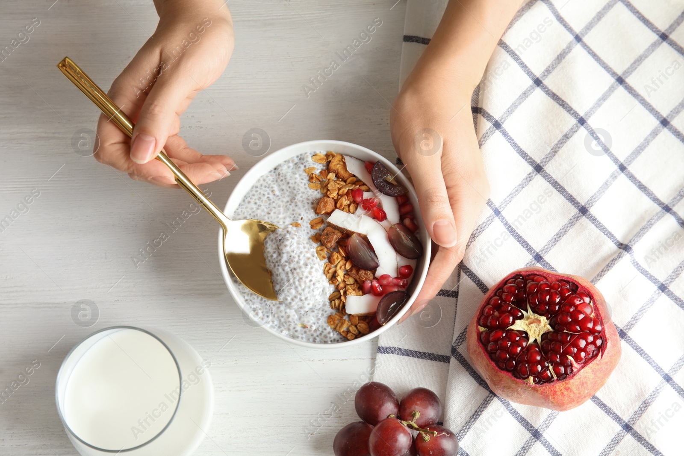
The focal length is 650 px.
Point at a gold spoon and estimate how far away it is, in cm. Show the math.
Position in the image: (233, 231)
Endpoints: (65, 57), (276, 298)
Size in the image = sqrt((276 - 65)**2 + (298 - 57)**2) = 320 px
Physical size ~ 19.5 cm
Distance from the camera = focal length * physical size / size in the image = 650 * 19.5 / 320 = 39.6 cm
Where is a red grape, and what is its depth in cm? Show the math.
Position in the image: (375, 403)
Endpoints: (354, 403), (398, 402)
Size in the image = sqrt((398 - 354)**2 + (403 - 402)**2) = 44 px
Physical size ~ 2.7 cm
Distance from the camera = focal length * physical size / size in the image = 650 * 2.7 / 44 = 39.9 cm
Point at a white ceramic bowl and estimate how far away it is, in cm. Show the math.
Position in the image: (341, 150)
Endpoints: (253, 166), (411, 301)
Size in the image = sqrt((411 - 253)**2 + (301 - 166)**2) = 208 px
Physical size ~ 12.8 cm
Distance from the camera = focal length * physical size / size in the image = 650 * 12.8 / 208 = 40.0 cm
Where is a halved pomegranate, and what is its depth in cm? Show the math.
Position in the image: (543, 338)
Endpoints: (472, 319), (618, 360)
Size in the image = sqrt((618 - 472)**2 + (360 - 319)**2) = 152 px
Physical size ~ 8.5 cm
Distance from the camera = focal length * physical size / size in the image = 650 * 8.5 / 152 = 36.3 cm
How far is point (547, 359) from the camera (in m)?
0.356
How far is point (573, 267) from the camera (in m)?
0.418
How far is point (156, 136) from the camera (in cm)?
37.0
